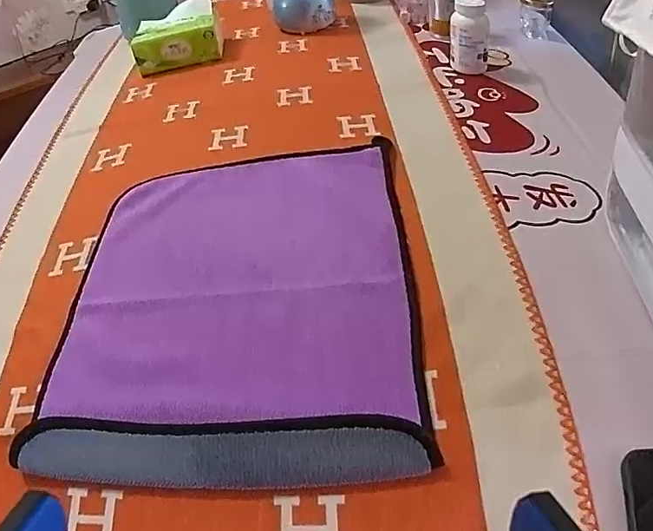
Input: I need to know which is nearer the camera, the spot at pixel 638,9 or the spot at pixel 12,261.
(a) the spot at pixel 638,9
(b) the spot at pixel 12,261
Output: a
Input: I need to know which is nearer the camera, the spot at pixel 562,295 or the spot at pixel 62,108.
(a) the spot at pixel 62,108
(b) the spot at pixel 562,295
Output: b
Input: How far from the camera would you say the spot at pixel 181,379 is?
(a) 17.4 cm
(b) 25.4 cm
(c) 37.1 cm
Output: c
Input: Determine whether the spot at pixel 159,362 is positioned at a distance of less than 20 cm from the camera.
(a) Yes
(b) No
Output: b
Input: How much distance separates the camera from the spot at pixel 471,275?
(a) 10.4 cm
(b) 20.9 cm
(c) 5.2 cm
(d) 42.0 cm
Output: d
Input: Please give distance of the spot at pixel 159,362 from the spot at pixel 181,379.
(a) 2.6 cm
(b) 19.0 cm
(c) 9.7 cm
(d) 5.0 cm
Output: a
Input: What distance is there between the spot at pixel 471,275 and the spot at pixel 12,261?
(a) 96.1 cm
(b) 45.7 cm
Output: b
